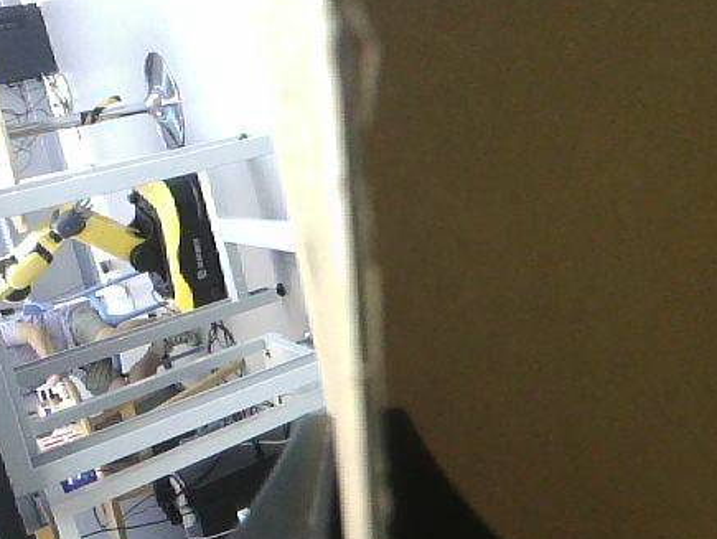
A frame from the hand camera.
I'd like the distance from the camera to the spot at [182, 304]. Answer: Looks like 324.5 cm.
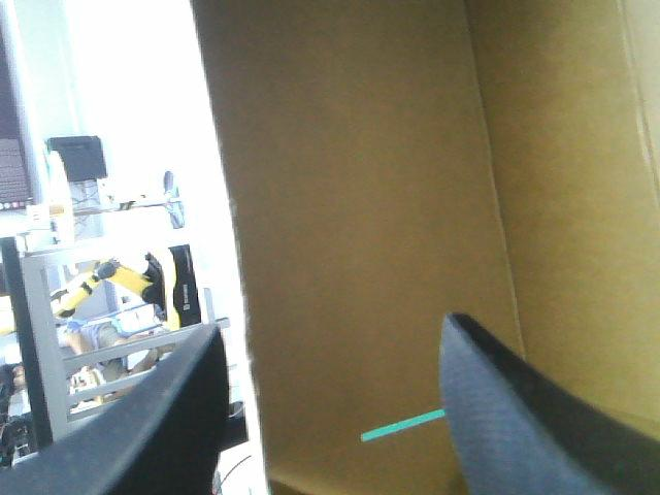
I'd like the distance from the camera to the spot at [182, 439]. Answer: Looks like 8.8 cm.
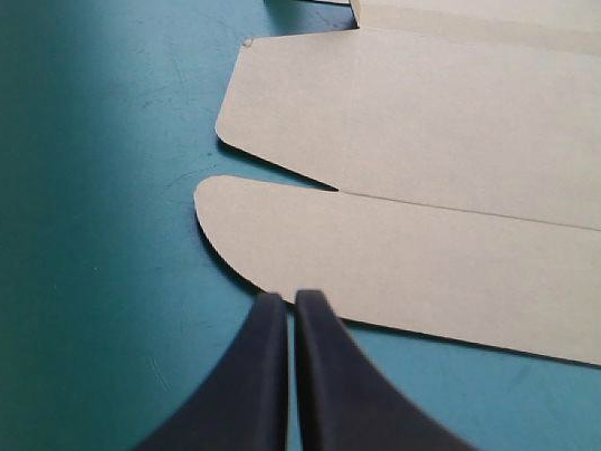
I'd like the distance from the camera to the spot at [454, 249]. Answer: Looks like 35.6 cm.
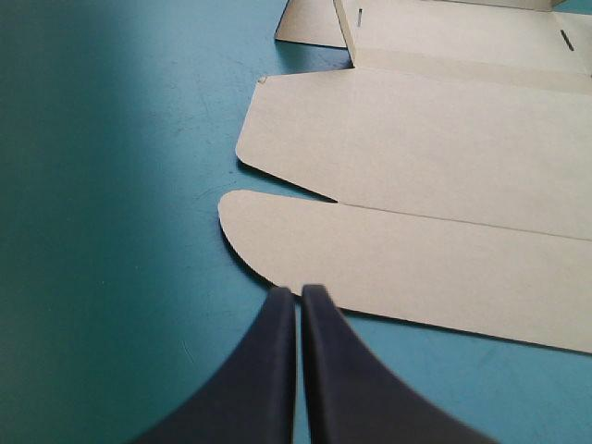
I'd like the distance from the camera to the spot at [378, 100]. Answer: Looks like 49.7 cm.
